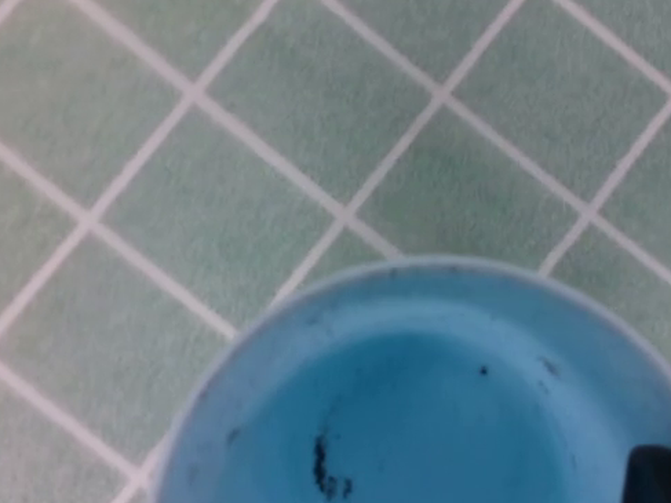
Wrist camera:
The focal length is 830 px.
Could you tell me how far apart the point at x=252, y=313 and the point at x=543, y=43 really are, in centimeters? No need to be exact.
around 11 cm
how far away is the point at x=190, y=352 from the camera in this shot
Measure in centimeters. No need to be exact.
around 22 cm
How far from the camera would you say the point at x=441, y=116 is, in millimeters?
around 234 mm
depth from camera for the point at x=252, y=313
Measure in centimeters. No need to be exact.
around 22 cm
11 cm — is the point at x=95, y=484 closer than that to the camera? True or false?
false
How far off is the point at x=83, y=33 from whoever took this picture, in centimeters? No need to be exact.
around 23 cm
